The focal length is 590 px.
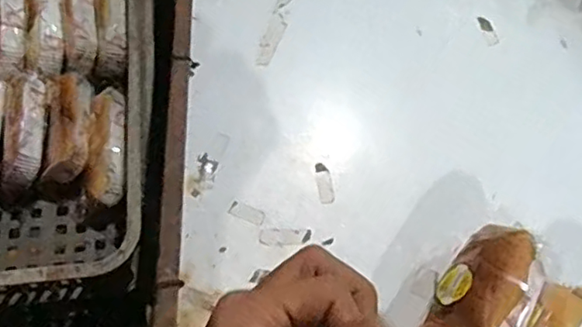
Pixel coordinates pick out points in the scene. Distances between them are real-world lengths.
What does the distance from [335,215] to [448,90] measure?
0.178 metres

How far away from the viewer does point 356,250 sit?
508 mm

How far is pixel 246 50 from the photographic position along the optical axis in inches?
22.84

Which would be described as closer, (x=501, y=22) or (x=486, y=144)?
(x=486, y=144)

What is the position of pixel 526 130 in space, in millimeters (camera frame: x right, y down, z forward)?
(226, -34, 577)

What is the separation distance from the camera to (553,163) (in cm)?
56.5

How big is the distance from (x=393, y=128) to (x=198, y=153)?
0.185 meters

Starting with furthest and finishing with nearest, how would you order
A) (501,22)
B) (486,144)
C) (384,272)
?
(501,22), (486,144), (384,272)

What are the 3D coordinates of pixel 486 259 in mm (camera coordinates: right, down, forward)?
(145, 69, 457)

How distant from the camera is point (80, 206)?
2.223 ft

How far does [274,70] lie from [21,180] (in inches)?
12.48

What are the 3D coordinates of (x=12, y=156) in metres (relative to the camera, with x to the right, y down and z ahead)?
(-0.313, -0.010, 0.644)

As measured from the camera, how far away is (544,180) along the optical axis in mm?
556

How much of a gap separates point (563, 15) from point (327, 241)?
1.218 ft

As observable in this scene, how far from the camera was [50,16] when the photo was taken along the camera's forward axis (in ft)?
2.368

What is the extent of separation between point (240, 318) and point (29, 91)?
21.42 inches

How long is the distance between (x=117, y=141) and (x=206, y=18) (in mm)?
183

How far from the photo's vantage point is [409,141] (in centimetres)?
55.5

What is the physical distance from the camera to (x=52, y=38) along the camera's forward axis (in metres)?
0.709

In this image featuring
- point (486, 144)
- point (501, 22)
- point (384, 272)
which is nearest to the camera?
point (384, 272)

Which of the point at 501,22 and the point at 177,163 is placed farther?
the point at 501,22

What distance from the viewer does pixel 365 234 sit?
51.4 centimetres
